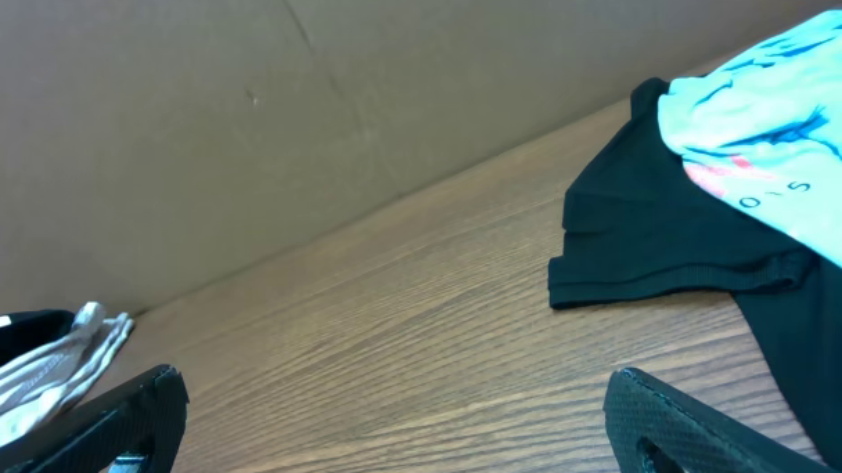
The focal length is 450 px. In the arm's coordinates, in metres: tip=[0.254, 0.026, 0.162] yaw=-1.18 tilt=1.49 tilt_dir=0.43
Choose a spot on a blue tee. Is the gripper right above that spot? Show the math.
Blue tee: at (774, 104)
Spot straight below the gripper: below the image
Offset right in the image ≈ 0.257 m
Offset up in the image ≈ 0.286 m
Image right, in the arm's axes = (cos(yaw), sin(yaw)) = (cos(-1.18), sin(-1.18)) = (0.381, -0.925)
Image up, in the arm's axes = (-sin(yaw), cos(yaw)) = (0.925, 0.381)
Move = offset right × image right + offset up × image up = 0.257 × (0.381, -0.925) + 0.286 × (0.925, 0.381) = (0.362, -0.129) m
Goal = tip + move = (0.254, 0.026) + (0.362, -0.129) = (0.616, -0.103) m
Distance to move = √(0.362² + (-0.129)²) = 0.384 m
Lined up (within 0.02 m)? 0.384 ≥ 0.02, so no
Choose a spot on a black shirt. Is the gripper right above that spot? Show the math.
Black shirt: at (662, 228)
Spot straight below the gripper: below the image
Offset right in the image ≈ 0.134 m
Offset up in the image ≈ 0.222 m
Image right, in the arm's axes = (cos(yaw), sin(yaw)) = (cos(-1.18), sin(-1.18)) = (0.381, -0.925)
Image up, in the arm's axes = (-sin(yaw), cos(yaw)) = (0.925, 0.381)
Move = offset right × image right + offset up × image up = 0.134 × (0.381, -0.925) + 0.222 × (0.925, 0.381) = (0.256, -0.039) m
Goal = tip + move = (0.254, 0.026) + (0.256, -0.039) = (0.510, -0.013) m
Distance to move = √(0.256² + (-0.039)²) = 0.259 m
Lined up (within 0.02 m)? 0.259 ≥ 0.02, so no
